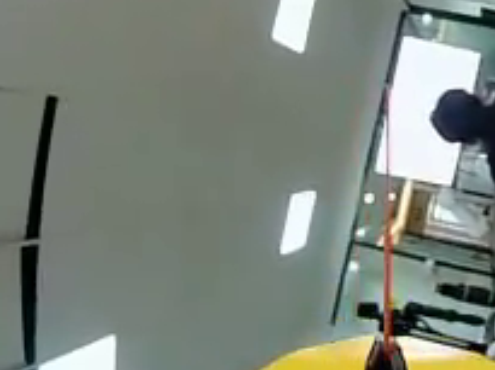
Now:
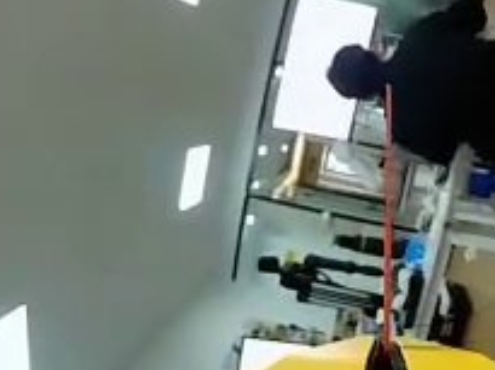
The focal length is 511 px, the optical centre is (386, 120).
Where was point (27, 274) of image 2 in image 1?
[119, 304]
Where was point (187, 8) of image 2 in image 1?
[291, 55]
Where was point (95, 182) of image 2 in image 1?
[196, 221]
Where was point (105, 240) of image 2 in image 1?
[203, 278]
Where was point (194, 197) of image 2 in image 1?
[296, 242]
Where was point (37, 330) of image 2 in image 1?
[125, 359]
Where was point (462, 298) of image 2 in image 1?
out of view
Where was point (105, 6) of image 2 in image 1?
[208, 50]
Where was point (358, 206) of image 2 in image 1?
[463, 255]
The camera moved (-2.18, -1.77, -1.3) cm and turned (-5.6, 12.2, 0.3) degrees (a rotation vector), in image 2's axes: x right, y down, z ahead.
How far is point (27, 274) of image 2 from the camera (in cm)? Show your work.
Match in image 1: (119, 304)
Lens distortion: too large to triangulate
Depth: about 208.0 cm
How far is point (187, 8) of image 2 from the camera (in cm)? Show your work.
Match in image 1: (291, 55)
Lens distortion: too large to triangulate
Depth: about 353.2 cm
